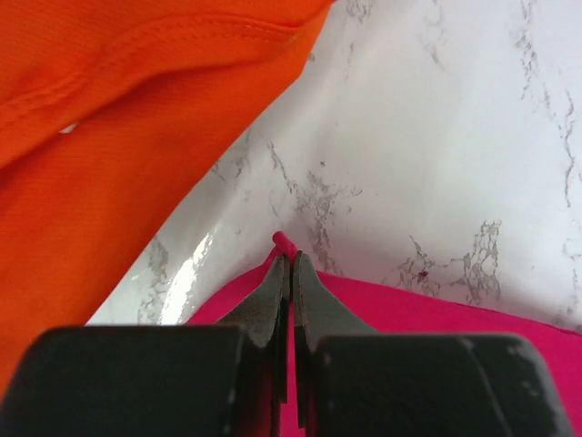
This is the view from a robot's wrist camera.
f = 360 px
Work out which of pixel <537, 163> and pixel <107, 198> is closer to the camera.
pixel <107, 198>
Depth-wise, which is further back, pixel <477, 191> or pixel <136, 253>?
pixel <477, 191>
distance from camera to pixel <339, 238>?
21.0 centimetres
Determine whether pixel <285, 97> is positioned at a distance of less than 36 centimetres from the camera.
yep
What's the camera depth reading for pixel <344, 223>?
20.9 centimetres
